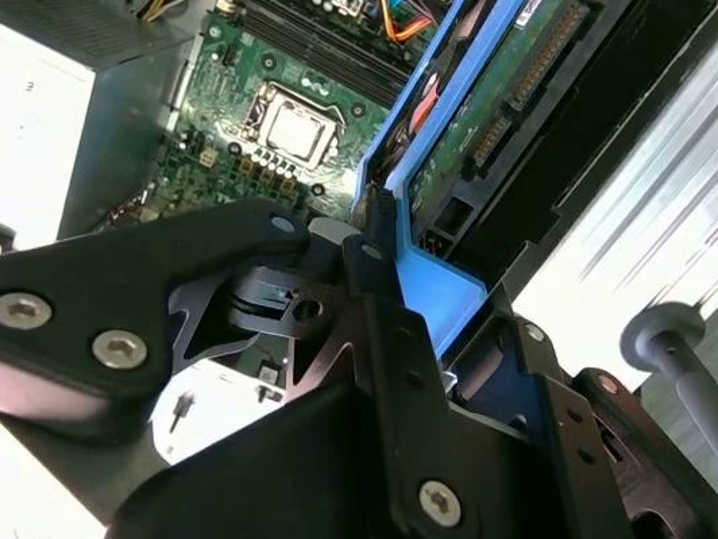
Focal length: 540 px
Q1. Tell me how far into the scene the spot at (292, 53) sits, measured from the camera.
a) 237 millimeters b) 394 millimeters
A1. b) 394 millimeters

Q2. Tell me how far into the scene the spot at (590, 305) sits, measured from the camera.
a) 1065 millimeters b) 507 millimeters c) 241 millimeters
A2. b) 507 millimeters

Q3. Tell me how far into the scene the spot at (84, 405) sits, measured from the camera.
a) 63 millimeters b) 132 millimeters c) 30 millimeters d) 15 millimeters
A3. a) 63 millimeters

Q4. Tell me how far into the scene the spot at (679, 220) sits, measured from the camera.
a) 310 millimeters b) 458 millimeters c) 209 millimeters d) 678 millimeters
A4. b) 458 millimeters

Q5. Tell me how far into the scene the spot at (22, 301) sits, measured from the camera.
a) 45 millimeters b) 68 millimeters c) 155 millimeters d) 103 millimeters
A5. b) 68 millimeters

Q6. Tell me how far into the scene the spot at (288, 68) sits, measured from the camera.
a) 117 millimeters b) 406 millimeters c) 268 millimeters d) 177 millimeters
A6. b) 406 millimeters

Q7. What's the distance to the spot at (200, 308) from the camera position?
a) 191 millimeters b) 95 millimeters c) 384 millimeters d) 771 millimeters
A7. b) 95 millimeters

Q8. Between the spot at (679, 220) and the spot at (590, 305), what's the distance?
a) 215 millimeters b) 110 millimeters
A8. b) 110 millimeters

